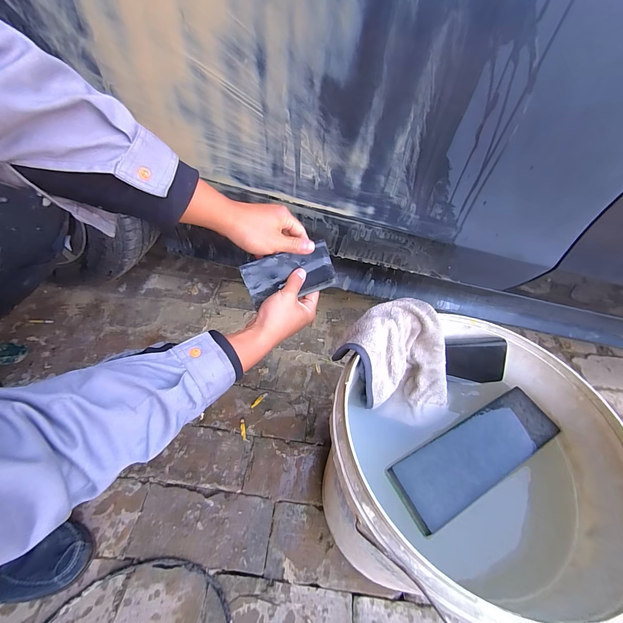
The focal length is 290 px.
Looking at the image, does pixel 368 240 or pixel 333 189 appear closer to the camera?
pixel 333 189

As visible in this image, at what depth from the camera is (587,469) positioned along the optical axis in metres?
0.342

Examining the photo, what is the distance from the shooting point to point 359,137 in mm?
406

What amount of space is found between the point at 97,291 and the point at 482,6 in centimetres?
98.4

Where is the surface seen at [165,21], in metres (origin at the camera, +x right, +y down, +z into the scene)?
(-0.171, -0.339, 0.341)

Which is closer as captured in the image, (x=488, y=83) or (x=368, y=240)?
(x=488, y=83)

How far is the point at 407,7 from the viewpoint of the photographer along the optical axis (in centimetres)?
30.1

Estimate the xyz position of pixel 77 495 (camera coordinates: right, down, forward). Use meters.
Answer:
(-0.223, 0.175, 0.277)

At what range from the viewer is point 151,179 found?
302 mm

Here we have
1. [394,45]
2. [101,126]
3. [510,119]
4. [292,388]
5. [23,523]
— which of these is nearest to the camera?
[23,523]

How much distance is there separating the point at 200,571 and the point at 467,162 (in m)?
0.742

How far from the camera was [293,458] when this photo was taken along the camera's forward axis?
0.596m

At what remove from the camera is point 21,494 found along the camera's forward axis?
20.8 cm

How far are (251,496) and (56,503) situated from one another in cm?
37.5

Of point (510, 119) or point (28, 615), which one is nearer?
point (510, 119)

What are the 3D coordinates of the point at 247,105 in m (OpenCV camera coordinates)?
(-0.087, -0.282, 0.398)

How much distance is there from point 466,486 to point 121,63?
0.667 meters

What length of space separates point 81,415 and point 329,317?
651 mm

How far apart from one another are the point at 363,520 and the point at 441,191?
1.442 feet

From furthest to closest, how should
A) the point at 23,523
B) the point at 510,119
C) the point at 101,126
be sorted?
the point at 510,119 > the point at 101,126 > the point at 23,523

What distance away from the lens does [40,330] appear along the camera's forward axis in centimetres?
73.0

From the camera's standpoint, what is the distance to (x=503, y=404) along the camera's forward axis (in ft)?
1.292

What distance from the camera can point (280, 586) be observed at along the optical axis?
0.465 meters
